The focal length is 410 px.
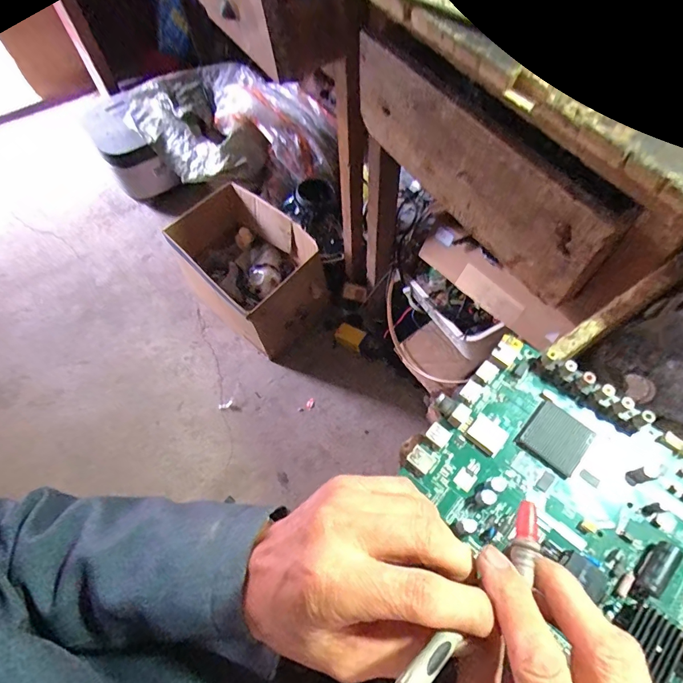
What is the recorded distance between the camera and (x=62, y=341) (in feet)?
3.86

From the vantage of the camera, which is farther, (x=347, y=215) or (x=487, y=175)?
(x=347, y=215)

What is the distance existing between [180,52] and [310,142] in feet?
3.52

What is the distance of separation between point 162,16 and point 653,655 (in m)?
2.31

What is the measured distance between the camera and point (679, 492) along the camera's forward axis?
0.883 ft

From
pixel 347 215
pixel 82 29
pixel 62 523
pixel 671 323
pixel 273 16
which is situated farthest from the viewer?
pixel 82 29

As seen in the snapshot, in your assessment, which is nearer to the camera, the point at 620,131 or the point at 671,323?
the point at 620,131

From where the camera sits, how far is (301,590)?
185 millimetres

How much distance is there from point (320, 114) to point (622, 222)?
108.7 centimetres

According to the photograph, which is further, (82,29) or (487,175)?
(82,29)

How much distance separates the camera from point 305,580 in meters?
0.18

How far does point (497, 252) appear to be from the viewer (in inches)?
19.69

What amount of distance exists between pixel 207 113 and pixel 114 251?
0.56 meters

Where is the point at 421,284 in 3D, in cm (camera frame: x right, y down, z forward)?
(17.9, -12.7, 91.6)

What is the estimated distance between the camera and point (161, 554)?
9.93 inches

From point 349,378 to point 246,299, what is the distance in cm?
35.8

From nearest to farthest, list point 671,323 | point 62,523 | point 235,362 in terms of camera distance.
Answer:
point 62,523 < point 671,323 < point 235,362

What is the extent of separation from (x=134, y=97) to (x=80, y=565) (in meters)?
1.68

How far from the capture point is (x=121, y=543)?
26.4cm

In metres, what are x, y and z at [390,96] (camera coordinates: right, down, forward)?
(0.064, -0.317, 0.530)

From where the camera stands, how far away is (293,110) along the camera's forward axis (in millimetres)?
1270

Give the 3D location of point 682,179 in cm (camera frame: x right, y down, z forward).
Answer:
(22.7, -10.7, 27.2)

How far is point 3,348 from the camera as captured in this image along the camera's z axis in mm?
1167
